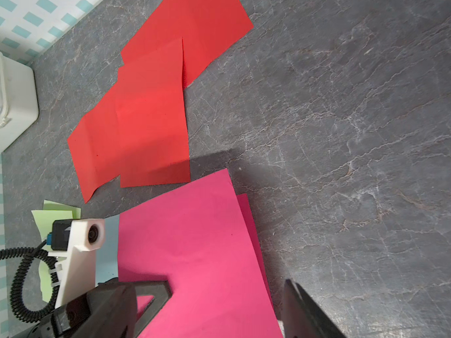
the magenta-pink paper at (213, 336) forward offset from the fingertips along the gripper's pointing direction - 0.068 meters
shift to point the gripper at the magenta-pink paper at (213, 336) - 0.007 meters right, 0.140 meters down
